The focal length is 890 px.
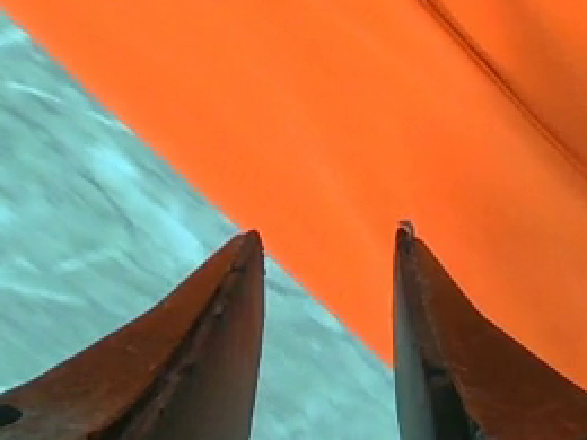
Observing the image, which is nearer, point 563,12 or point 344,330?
point 563,12

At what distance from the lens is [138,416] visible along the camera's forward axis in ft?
0.26

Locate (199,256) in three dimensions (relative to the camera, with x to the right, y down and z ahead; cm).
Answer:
(-2.9, 1.1, 28.2)

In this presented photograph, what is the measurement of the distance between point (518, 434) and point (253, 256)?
2.77 inches

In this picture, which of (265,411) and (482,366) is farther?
(265,411)

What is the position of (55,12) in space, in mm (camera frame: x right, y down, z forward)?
(-65, -57, 244)

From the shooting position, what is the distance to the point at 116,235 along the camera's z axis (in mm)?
288

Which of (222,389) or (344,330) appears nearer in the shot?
(222,389)

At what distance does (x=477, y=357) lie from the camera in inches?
3.68

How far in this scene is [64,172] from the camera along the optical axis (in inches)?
11.00

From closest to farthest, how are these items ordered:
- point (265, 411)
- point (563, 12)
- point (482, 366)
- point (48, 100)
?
point (482, 366) < point (563, 12) < point (48, 100) < point (265, 411)

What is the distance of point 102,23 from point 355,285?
0.341 feet

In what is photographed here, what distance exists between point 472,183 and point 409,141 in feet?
0.07

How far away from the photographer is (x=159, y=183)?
269 millimetres

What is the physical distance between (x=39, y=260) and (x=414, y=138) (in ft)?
0.47

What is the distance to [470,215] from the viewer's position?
0.780 ft

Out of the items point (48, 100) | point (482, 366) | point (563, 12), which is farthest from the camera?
point (48, 100)

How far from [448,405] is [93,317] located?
24.8cm

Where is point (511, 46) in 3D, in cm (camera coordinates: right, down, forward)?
(5.2, -4.1, 20.6)

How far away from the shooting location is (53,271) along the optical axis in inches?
12.12

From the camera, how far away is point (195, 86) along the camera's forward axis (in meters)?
0.24

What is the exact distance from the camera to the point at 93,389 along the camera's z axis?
0.288 feet

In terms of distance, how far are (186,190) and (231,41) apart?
55 millimetres
